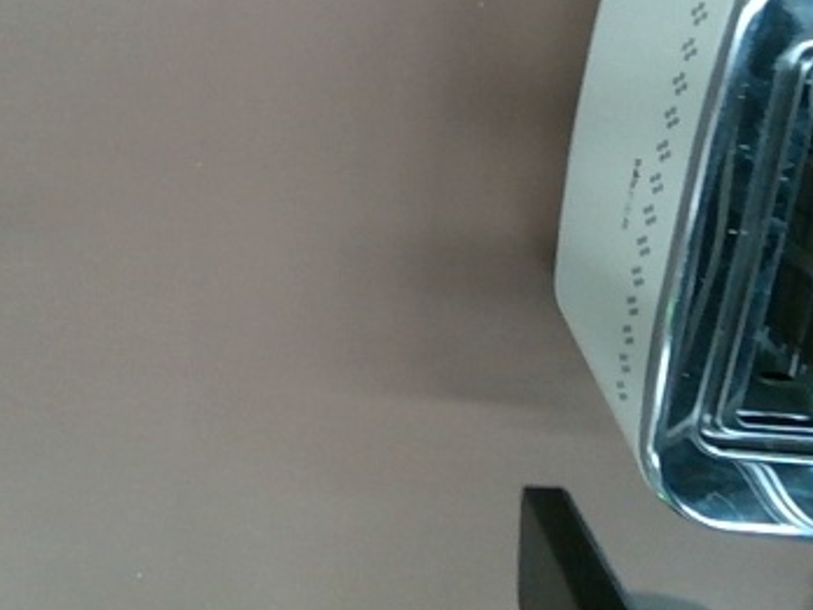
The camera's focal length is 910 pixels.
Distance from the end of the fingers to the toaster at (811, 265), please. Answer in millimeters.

The gap from the gripper tips to the toaster at (811, 265) is around 285 millimeters.

